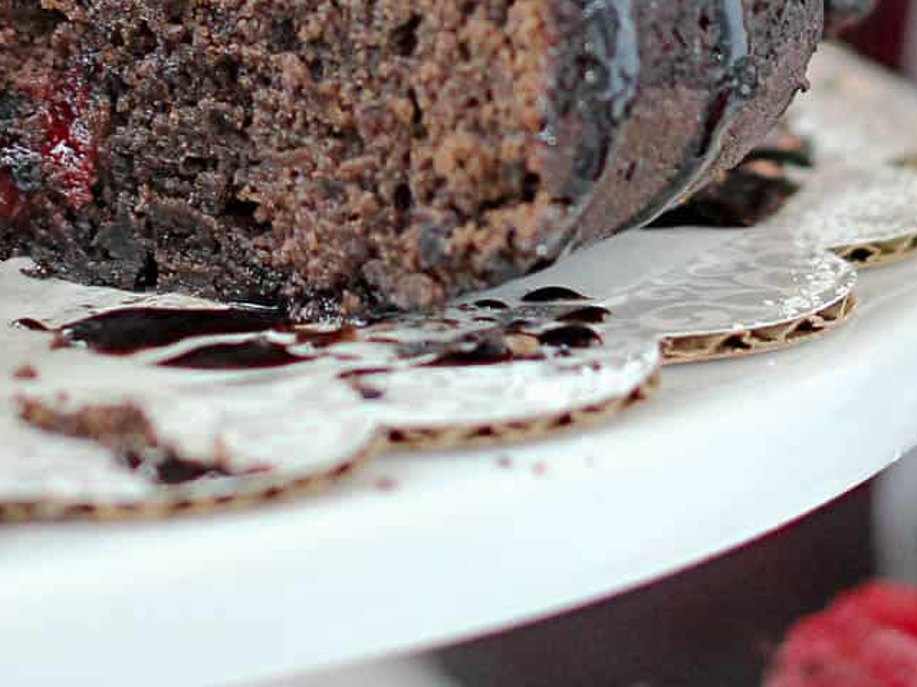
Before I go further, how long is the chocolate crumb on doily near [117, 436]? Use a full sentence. The real-world length of the chocolate crumb on doily near [117, 436] comes to approximately 1.7 centimeters.
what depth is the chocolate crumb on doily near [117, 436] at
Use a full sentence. From where the picture was taken, the chocolate crumb on doily near [117, 436] is about 33.6 centimeters away.
